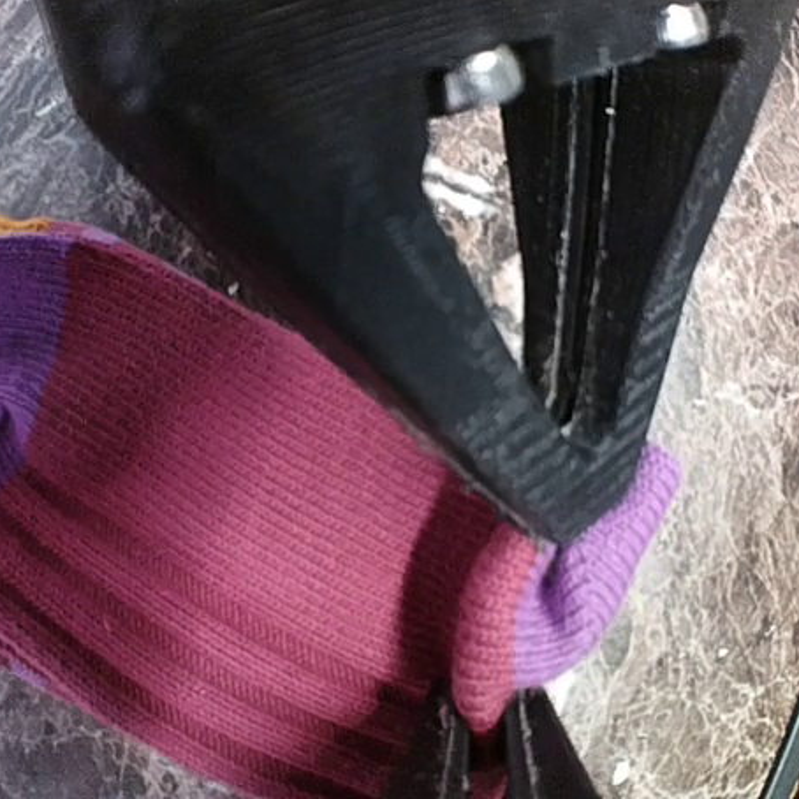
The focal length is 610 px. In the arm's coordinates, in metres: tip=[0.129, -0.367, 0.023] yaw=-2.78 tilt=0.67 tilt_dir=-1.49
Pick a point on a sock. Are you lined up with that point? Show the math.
Sock: pixel (183, 530)
Going straight down, the gripper lands at: (468, 673)
Gap right in the image ~ -0.050 m
Gap up in the image ~ 0.027 m
Image right, in the arm's axes = (cos(yaw), sin(yaw)) = (cos(-2.78), sin(-2.78)) = (-0.935, -0.354)
Image up, in the arm's axes = (-sin(yaw), cos(yaw)) = (0.354, -0.935)
Move = gap right * image right + gap up * image up = -0.050 * (-0.935, -0.354) + 0.027 * (0.354, -0.935) = (0.056, -0.008) m
New position = tip + move = (0.129, -0.367) + (0.056, -0.008) = (0.185, -0.375) m
Distance to move = sqrt(0.056**2 + (-0.008)**2) = 0.057 m
Lined up (within 0.02 m)? 0.057 >= 0.02, so no
